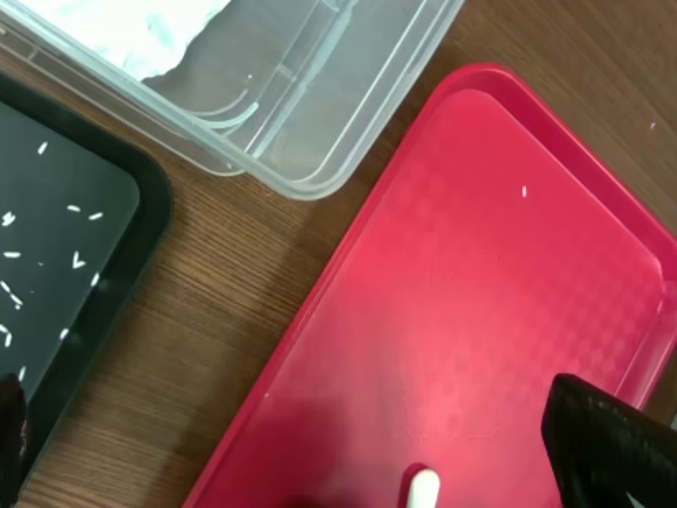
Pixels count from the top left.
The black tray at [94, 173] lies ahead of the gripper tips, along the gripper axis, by 0.17 meters.
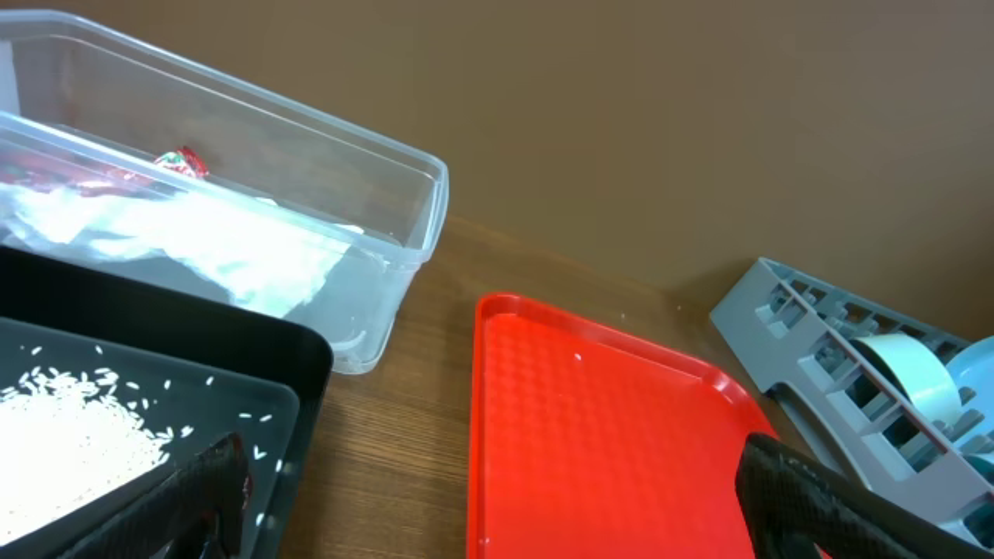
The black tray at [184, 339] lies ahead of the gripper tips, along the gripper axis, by 0.17 meters.
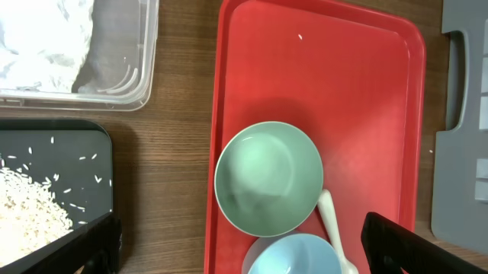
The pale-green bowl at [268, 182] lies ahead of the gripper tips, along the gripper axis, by 0.17 meters.
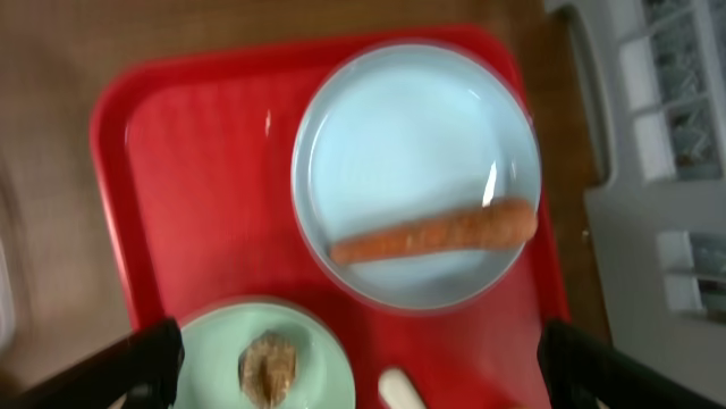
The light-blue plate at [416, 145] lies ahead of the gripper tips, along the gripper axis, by 0.20 meters.
